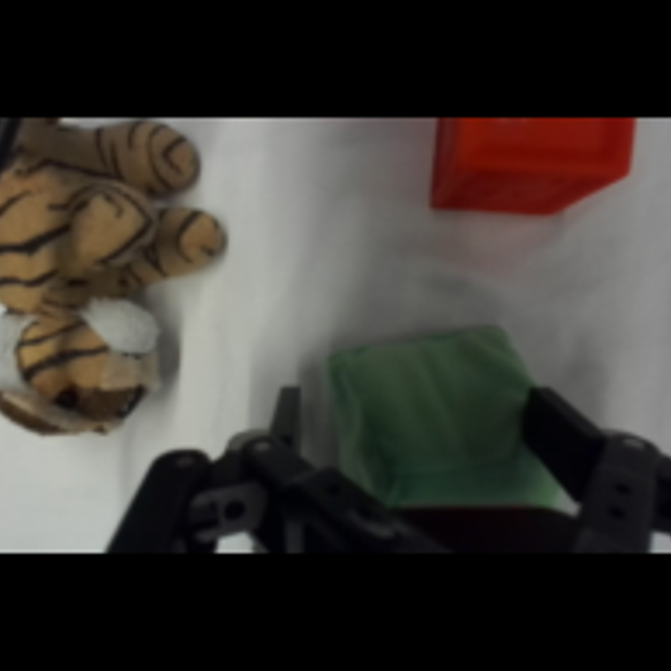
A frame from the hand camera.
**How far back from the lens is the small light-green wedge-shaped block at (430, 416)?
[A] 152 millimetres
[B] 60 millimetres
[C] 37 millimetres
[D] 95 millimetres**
[A] 152 millimetres

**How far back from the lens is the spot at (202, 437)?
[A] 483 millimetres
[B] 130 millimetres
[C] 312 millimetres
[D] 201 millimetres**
[D] 201 millimetres

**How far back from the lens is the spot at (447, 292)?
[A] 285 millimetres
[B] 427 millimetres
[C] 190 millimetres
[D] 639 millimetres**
[C] 190 millimetres

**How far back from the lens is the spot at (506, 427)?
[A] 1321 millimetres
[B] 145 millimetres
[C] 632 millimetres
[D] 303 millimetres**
[B] 145 millimetres

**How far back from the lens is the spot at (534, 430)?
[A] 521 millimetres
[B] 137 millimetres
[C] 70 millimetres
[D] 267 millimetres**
[B] 137 millimetres

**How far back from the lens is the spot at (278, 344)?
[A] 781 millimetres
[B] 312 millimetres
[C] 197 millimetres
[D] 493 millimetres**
[C] 197 millimetres

